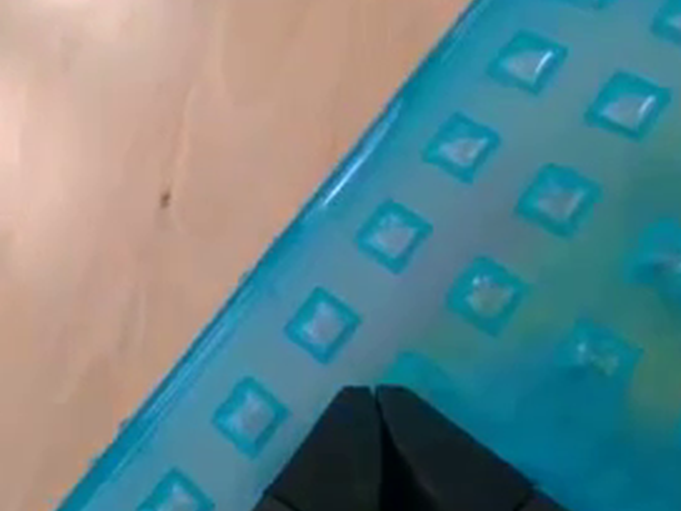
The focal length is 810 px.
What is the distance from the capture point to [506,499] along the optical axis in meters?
0.072

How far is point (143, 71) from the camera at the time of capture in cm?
22.5

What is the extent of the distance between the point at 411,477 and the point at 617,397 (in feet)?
0.112

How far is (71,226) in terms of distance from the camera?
0.691 feet

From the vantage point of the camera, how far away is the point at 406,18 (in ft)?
0.662

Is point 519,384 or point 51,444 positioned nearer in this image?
point 519,384

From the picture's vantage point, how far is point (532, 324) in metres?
0.109

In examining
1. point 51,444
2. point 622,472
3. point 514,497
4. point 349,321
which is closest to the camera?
point 514,497

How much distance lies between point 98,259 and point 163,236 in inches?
0.74

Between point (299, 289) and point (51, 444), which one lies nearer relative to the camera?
point (299, 289)

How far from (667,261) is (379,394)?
0.041m

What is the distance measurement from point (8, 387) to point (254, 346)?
0.339 ft

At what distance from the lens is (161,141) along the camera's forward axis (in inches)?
8.35

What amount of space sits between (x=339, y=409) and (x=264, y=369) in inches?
1.04

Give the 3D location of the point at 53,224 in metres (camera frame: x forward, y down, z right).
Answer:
(0.213, -0.008, -0.076)

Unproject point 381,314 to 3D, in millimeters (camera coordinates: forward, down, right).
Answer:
(118, 9, 6)

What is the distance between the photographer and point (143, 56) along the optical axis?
0.227 m

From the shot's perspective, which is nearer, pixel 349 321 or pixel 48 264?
pixel 349 321

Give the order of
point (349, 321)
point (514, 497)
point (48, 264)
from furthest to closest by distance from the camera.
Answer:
1. point (48, 264)
2. point (349, 321)
3. point (514, 497)

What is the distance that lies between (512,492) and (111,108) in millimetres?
180

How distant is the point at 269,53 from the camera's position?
212 millimetres

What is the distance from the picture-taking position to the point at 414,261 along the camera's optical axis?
0.119m

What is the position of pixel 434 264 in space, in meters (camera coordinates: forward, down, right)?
(0.118, 0.001, 0.013)
